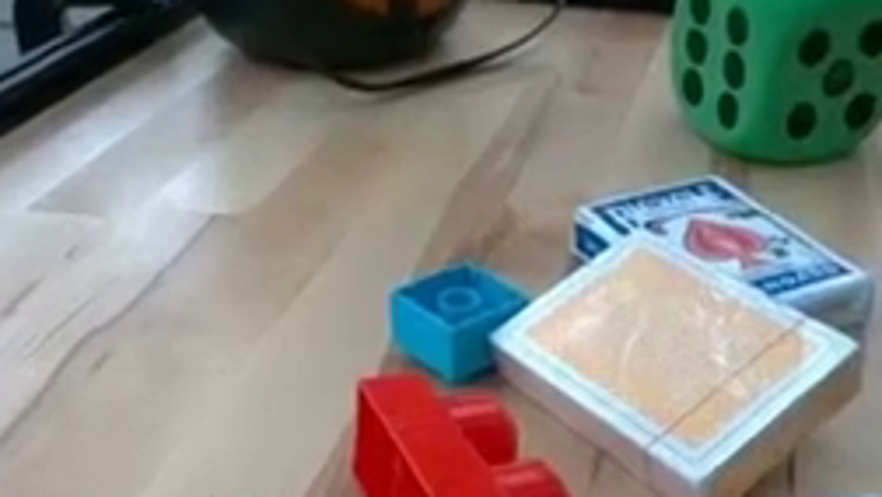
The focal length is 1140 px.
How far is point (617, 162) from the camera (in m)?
0.516
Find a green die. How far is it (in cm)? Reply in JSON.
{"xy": [785, 50], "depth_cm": 48.6}
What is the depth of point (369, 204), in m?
0.473
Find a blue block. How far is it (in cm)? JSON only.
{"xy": [453, 320], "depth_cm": 35.7}
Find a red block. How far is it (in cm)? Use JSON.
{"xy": [453, 488], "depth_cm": 27.6}
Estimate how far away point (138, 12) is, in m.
0.629
